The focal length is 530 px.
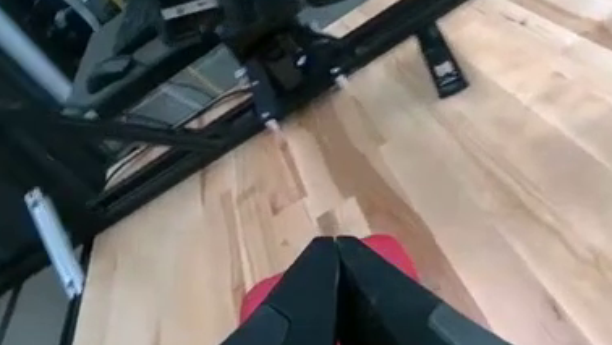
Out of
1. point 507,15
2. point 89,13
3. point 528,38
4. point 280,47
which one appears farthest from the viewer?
point 89,13

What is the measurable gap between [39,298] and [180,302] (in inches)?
11.07

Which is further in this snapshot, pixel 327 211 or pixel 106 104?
pixel 106 104

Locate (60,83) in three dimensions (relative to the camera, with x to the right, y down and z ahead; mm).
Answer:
(-1621, -588, 3393)

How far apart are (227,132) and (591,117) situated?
436 millimetres

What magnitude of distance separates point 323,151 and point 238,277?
0.171 metres

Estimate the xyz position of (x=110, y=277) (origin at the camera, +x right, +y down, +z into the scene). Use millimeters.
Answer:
(-239, 128, 633)

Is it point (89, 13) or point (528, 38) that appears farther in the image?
point (89, 13)

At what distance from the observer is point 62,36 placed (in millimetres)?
3401

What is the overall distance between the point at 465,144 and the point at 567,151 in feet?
0.294

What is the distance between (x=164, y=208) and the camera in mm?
690

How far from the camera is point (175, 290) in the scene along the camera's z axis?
551 mm

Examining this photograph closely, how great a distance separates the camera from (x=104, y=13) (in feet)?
11.307

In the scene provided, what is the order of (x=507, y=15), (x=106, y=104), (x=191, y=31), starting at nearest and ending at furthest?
(x=191, y=31) → (x=507, y=15) → (x=106, y=104)

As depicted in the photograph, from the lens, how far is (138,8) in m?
1.230

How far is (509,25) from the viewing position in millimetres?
578

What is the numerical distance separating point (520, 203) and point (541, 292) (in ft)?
0.264

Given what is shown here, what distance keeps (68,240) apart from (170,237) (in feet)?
0.535

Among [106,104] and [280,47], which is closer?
[280,47]

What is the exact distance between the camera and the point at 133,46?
1.082m

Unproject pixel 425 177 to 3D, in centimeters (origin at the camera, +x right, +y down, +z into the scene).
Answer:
(10.7, 0.4, 47.7)

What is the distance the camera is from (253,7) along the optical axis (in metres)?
0.472

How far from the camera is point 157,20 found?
0.464 metres
